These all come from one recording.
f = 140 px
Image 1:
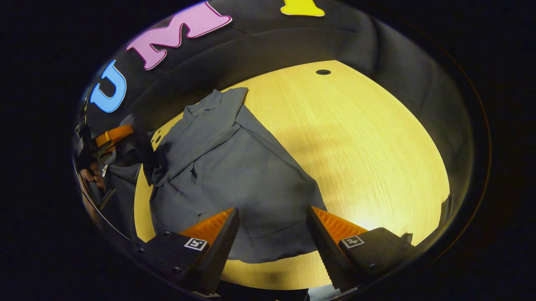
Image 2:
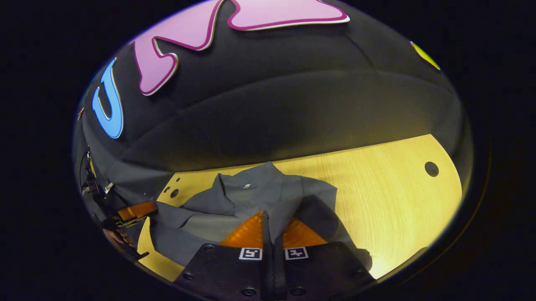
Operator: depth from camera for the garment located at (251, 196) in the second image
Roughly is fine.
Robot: It's about 292 mm away.
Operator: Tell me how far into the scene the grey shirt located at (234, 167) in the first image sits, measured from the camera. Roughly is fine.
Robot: Depth: 266 mm.
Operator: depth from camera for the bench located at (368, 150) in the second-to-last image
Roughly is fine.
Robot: 193 mm or so.
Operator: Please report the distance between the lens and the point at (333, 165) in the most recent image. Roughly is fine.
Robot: It's 293 mm away.
